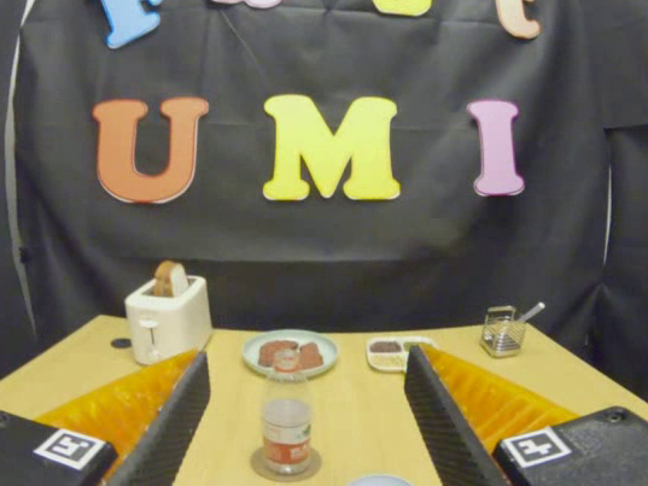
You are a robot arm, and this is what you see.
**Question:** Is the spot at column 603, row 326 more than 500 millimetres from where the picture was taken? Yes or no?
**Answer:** yes

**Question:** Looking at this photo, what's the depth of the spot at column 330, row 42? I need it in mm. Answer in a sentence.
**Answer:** The depth of the spot at column 330, row 42 is 931 millimetres.

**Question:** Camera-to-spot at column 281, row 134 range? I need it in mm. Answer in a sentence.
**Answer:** The spot at column 281, row 134 is at a depth of 954 millimetres.

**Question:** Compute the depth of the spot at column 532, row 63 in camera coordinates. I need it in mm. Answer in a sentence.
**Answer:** The spot at column 532, row 63 sits 977 millimetres from the camera.

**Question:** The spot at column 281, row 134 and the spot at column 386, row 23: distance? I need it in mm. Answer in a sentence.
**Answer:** The spot at column 386, row 23 lies at a distance from the spot at column 281, row 134 of about 484 millimetres.

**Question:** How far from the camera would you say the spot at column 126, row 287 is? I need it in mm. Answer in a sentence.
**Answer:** The estimated depth of the spot at column 126, row 287 from the camera is 953 millimetres.

